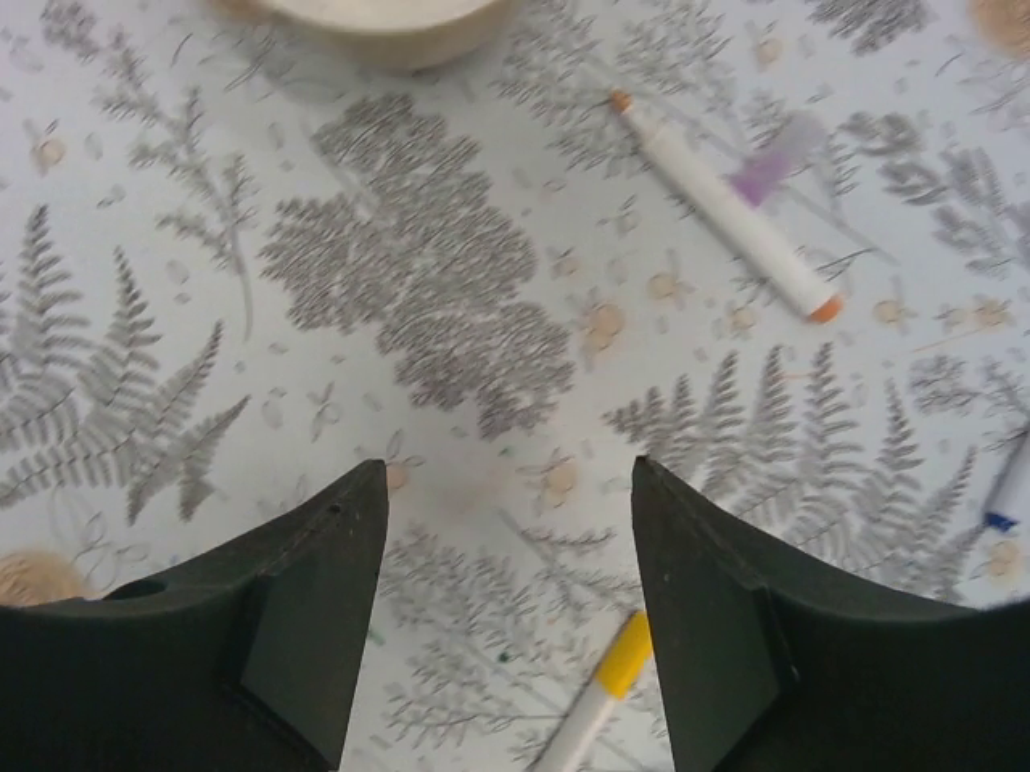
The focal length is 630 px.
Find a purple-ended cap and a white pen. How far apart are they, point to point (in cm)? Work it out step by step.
Purple-ended cap: pixel (802, 132), depth: about 23.5 cm
White pen: pixel (749, 232), depth: about 23.4 cm
Gap across the image: about 4.3 cm
Depth gap = 23.5 - 23.4 = 0.1 cm
Straight-line distance = sqrt(gap across the image^2 + depth gap^2) = sqrt(4.3^2 + 0.1^2) = 4.3 cm
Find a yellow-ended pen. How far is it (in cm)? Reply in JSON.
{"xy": [628, 655], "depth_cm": 23.2}
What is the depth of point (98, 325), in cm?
21.9
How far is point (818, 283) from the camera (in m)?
0.235
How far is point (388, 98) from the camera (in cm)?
22.4
